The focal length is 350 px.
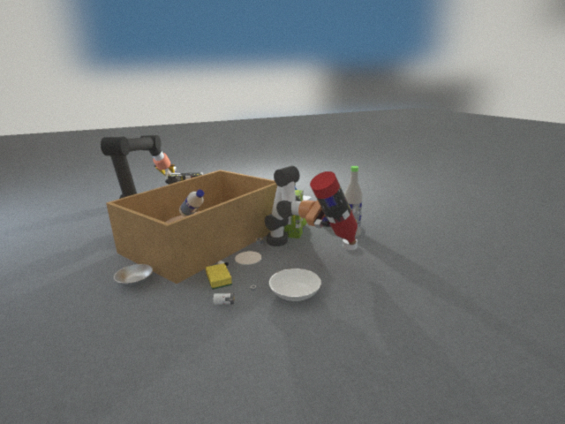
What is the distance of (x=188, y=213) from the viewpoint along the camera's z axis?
145.8cm

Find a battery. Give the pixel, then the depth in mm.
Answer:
(223, 299), 1096 mm

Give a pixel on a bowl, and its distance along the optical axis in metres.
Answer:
(295, 283), 1.200 metres

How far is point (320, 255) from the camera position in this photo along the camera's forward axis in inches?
54.85

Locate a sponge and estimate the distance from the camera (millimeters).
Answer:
(218, 276), 1211 millimeters

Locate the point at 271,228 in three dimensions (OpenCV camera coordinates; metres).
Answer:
(-0.045, 0.067, 1.459)

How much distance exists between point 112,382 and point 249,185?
104.5 cm

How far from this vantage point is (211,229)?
4.295 ft

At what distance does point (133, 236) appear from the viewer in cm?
132.4

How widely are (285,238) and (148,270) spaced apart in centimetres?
54.4

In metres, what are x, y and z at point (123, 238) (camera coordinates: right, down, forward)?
(-0.622, 0.102, 1.385)

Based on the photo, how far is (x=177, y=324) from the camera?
1.028 meters

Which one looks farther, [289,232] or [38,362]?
[289,232]

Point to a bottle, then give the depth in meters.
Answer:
(192,203), 1.402 meters

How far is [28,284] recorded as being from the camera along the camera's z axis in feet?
4.113

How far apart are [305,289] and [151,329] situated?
485 mm

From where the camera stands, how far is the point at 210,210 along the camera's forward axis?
128.7 cm

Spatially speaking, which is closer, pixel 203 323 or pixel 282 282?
pixel 203 323

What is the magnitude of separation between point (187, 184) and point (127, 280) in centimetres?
56.0

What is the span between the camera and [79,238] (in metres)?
1.606

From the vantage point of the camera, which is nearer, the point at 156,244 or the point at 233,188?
the point at 156,244
